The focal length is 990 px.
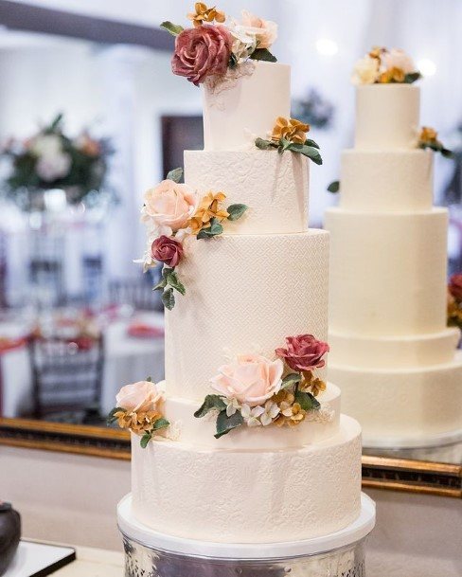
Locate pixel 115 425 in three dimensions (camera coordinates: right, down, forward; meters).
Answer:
(-0.33, 0.40, 2.84)

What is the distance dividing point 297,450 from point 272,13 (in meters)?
1.88

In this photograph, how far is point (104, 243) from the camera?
696 centimetres

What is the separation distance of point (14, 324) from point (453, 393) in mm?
2626

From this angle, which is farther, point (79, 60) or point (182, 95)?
point (79, 60)

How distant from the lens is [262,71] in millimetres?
1897

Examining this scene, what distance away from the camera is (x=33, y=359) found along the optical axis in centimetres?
379

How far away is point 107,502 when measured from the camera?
2.84 m

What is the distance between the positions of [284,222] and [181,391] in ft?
1.29

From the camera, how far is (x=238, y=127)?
75.7 inches

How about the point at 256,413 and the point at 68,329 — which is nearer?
the point at 256,413

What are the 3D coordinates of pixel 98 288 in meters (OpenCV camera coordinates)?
(-0.89, 0.00, 6.61)

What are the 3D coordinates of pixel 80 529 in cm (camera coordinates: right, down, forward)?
(-44, 70, 288)

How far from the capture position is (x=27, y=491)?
297 cm

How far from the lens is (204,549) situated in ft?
5.97

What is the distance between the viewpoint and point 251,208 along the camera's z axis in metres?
1.89

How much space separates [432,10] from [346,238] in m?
1.04

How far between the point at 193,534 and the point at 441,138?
175 centimetres

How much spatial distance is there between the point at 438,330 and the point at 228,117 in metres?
1.00

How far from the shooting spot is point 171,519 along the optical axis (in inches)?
74.7

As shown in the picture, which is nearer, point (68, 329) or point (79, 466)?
point (79, 466)

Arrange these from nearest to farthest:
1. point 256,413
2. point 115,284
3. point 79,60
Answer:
1. point 256,413
2. point 115,284
3. point 79,60

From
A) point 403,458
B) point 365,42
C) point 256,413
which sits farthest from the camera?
point 365,42
